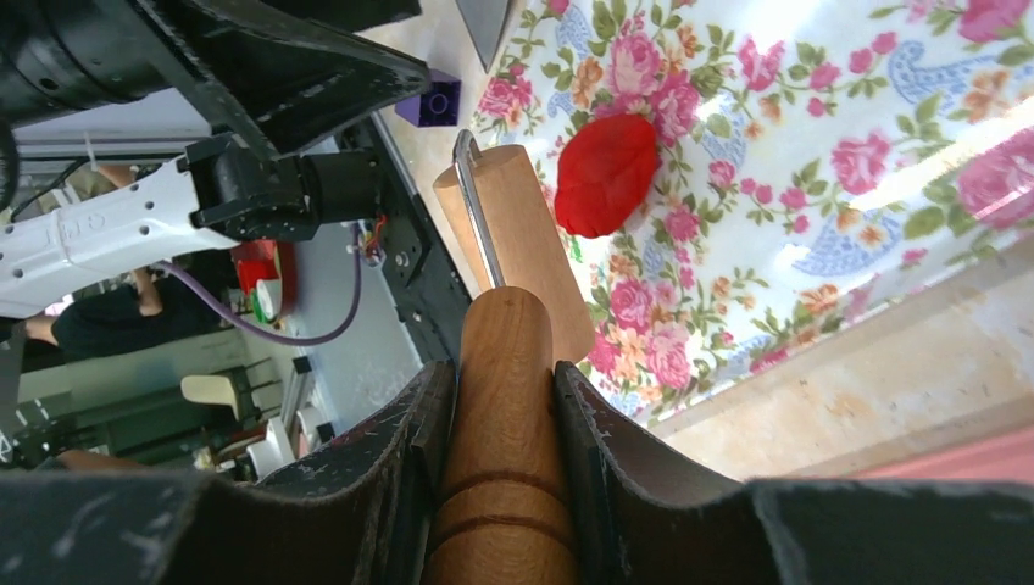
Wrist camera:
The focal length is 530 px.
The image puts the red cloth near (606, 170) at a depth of 252 mm.
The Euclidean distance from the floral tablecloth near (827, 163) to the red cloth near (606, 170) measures 95 mm.
